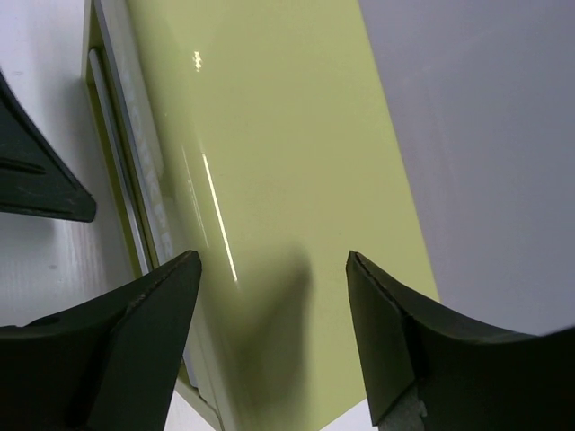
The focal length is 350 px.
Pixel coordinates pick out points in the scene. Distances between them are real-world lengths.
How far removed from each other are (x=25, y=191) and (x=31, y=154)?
1.9 cm

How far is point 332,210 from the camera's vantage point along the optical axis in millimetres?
185

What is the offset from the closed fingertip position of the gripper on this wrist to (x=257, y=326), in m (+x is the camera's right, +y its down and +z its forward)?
(-0.007, 0.030, 0.006)

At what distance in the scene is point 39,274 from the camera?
282 millimetres

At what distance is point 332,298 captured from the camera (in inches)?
6.96

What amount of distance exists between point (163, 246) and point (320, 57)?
13.7 centimetres

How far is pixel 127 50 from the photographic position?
0.174 meters

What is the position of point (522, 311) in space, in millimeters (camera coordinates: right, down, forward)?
(230, 88, 341)

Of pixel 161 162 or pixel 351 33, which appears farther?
pixel 351 33

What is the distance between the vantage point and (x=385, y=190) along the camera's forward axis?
0.208 m

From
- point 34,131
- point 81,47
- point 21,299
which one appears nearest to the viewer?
point 34,131

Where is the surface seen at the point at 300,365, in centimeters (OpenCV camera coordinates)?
(0.6, 6.7, 16.2)

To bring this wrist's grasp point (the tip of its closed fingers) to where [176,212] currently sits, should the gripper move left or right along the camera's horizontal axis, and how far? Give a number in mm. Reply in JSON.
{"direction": "left", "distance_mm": 45}

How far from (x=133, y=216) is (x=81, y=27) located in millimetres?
207

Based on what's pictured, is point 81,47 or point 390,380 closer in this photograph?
point 390,380

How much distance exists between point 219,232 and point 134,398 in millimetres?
80

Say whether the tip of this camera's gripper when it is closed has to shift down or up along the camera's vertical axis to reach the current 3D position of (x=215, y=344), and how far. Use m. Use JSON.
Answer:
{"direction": "down", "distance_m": 0.038}

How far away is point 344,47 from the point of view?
8.19 inches

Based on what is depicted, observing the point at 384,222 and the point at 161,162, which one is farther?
the point at 384,222

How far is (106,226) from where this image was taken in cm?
31.2

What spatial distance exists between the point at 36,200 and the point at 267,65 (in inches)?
5.39

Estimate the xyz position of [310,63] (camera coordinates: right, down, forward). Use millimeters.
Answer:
(12, -86, 192)

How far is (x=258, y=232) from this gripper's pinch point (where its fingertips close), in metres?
0.019

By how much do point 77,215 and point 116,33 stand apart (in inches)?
3.91

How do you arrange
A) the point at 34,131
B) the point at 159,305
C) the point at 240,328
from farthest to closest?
1. the point at 34,131
2. the point at 240,328
3. the point at 159,305

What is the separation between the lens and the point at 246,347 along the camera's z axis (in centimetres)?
15.3

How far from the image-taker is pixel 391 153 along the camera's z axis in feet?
0.705
